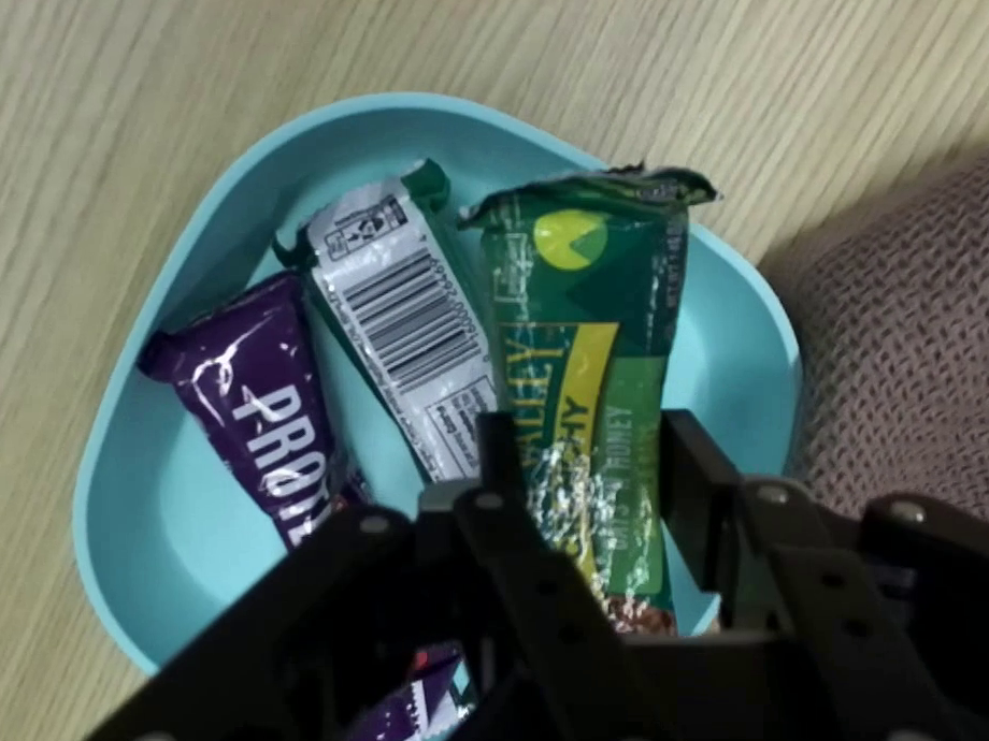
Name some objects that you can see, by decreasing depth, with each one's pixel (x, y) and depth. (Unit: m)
- light blue bowl: [167, 539]; 0.238 m
- purple protein bar: [246, 371]; 0.200 m

